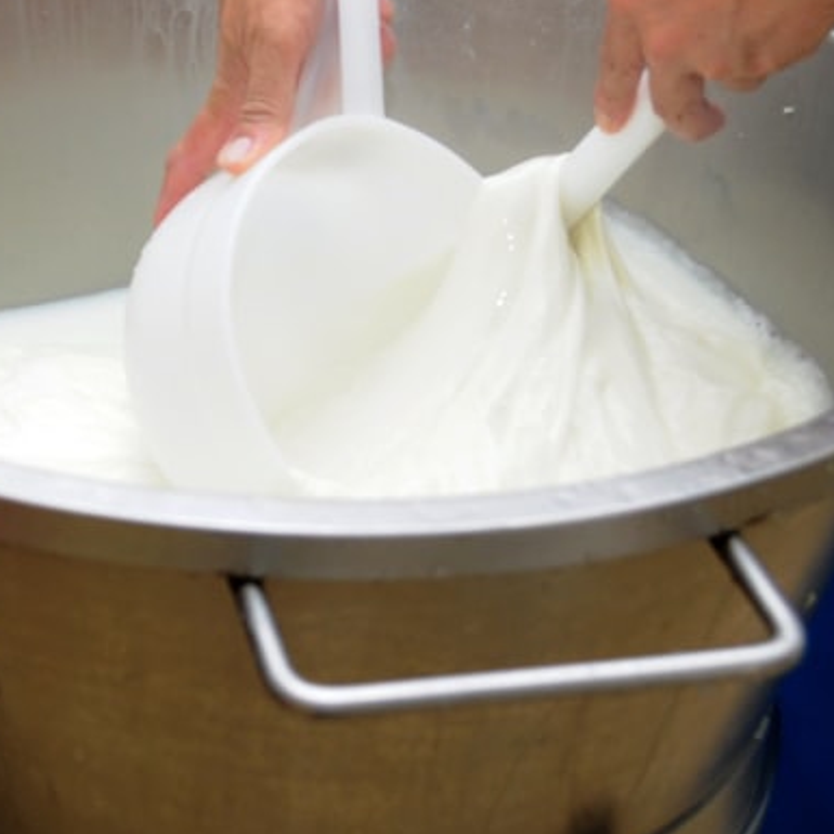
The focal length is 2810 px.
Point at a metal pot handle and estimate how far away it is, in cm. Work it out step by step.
Location: (536, 676)
Opposite edges: (267, 681), (800, 637)
Span in the image = √((800 - 267)² + (681 - 637)²) = 535 px
True span ≈ 22.4 cm
Depth = focal length × true span / span in the image = 2810 × 22.4 / 535 = 117.7 cm
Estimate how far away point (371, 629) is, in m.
1.238
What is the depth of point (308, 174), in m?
1.522
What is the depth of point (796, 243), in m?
1.643
